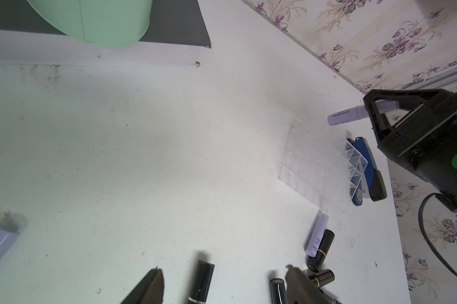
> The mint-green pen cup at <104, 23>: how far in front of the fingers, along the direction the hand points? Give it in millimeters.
Close to 137mm.
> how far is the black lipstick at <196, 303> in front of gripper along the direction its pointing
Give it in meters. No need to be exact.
0.06m.
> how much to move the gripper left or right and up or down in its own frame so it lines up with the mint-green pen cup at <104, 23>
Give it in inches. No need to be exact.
You'd move 4in left and 5in up.
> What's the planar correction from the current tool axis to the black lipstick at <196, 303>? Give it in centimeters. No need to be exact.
Shift 3cm left and 13cm down.
